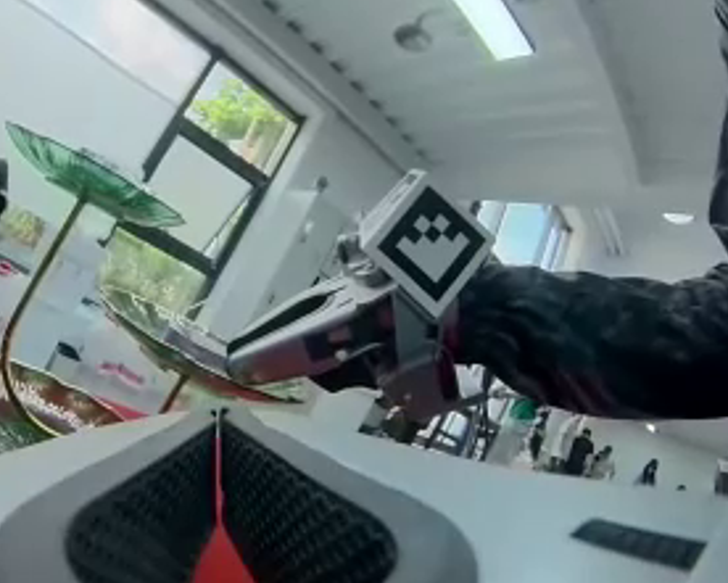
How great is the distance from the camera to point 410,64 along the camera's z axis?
101.61 inches

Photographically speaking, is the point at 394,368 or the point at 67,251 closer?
the point at 394,368

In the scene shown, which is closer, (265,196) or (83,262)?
(83,262)

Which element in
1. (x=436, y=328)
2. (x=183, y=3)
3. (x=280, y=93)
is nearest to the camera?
(x=436, y=328)

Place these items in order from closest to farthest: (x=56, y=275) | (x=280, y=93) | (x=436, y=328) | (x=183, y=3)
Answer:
1. (x=436, y=328)
2. (x=56, y=275)
3. (x=183, y=3)
4. (x=280, y=93)

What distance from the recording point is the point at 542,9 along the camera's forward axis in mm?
1781

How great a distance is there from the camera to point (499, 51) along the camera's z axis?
5.722 ft

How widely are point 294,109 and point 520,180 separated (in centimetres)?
191.6

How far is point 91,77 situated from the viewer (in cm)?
200.2

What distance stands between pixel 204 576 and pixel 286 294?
7.775ft

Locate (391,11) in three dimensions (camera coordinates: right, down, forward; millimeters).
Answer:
(273, -1660, 2136)

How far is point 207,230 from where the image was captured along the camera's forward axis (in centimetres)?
293.1

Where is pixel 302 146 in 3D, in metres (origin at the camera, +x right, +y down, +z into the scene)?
(-0.456, -1.159, 3.060)

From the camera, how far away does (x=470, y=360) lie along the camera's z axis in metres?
0.307

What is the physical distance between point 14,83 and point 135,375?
7.061 ft

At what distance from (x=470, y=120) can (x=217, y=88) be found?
1.969 meters

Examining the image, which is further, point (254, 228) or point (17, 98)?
point (254, 228)

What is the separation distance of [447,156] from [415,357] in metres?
3.664

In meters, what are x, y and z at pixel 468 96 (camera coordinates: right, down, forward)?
(0.798, -1.323, 2.706)

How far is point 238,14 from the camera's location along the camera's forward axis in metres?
2.226

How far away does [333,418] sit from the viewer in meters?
3.154

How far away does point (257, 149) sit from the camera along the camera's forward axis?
3.018 metres

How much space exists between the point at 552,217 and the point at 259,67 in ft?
17.243
